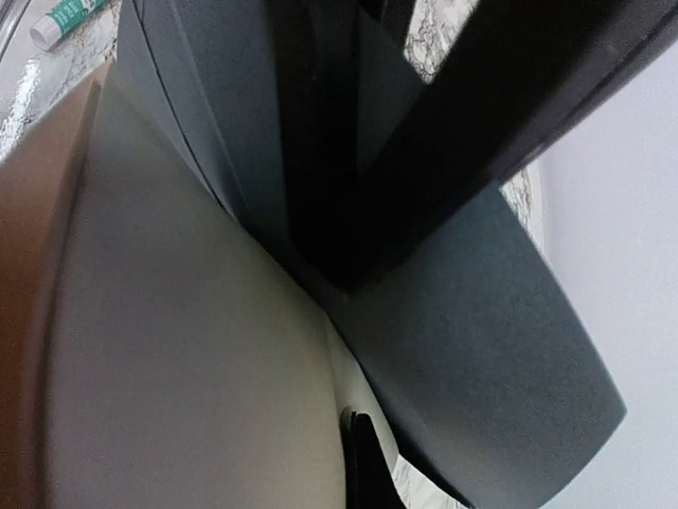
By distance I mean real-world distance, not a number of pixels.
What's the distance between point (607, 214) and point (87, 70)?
69.4cm
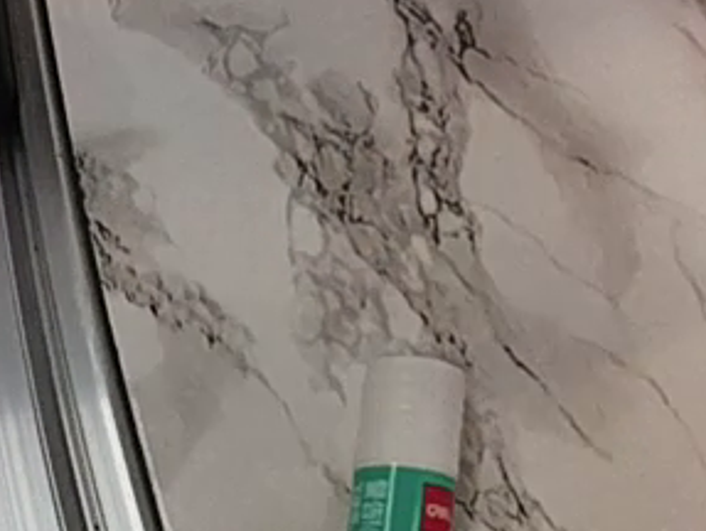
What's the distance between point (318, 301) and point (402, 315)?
1.8cm
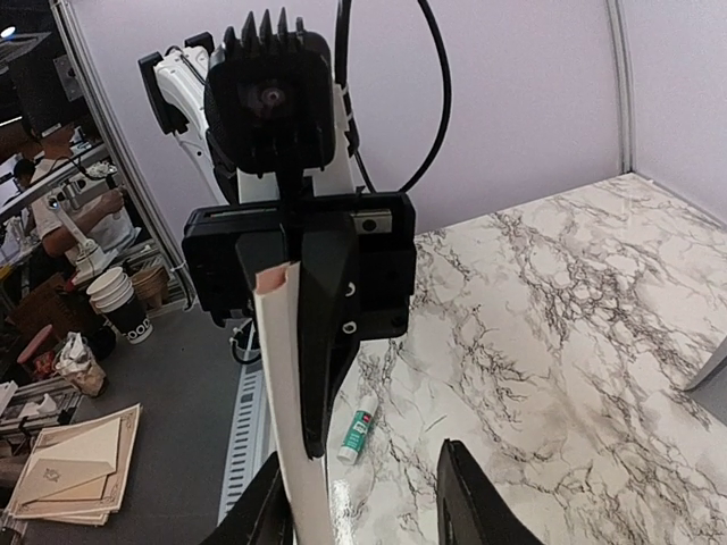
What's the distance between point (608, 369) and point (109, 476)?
64.2cm
